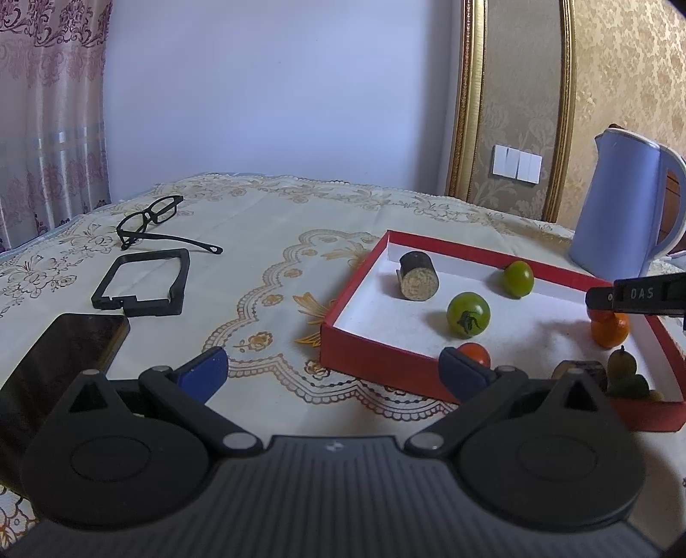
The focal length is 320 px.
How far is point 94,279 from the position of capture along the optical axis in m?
0.265

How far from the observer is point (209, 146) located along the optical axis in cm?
92.7

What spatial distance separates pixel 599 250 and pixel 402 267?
347 mm

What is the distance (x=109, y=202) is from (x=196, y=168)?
0.434 metres

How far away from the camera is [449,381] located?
0.379 ft

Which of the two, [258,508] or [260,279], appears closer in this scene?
[258,508]

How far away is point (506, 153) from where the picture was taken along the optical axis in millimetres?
792

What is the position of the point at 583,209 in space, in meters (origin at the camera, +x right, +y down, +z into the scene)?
(0.405, -0.101, 0.396)

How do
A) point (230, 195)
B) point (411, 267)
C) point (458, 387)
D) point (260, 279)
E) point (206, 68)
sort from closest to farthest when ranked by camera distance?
1. point (458, 387)
2. point (411, 267)
3. point (260, 279)
4. point (230, 195)
5. point (206, 68)

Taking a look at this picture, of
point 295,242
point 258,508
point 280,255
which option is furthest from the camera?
point 295,242

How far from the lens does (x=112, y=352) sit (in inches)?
6.99

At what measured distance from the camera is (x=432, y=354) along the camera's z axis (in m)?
0.212

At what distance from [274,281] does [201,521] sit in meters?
0.257

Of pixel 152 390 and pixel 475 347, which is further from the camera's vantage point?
pixel 475 347

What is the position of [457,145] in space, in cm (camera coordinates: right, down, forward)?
(34.3, -35.1, 79.8)

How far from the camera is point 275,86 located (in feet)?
2.762

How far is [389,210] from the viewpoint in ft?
1.659

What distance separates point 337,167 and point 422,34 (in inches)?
20.17

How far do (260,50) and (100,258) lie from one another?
821 millimetres

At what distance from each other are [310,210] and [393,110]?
57.5cm

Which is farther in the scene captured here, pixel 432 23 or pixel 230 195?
pixel 432 23

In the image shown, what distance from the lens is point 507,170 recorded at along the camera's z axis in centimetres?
81.3

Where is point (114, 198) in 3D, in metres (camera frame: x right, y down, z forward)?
(-0.860, -0.284, 1.014)
